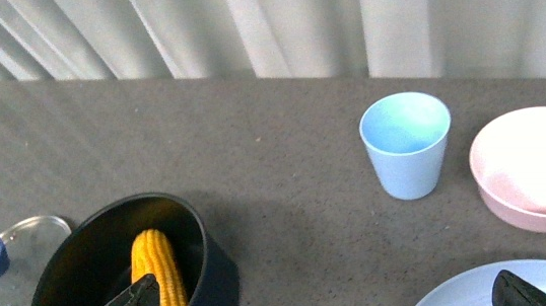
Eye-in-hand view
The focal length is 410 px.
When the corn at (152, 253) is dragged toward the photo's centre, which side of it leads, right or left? right
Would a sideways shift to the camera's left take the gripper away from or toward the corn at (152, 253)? toward
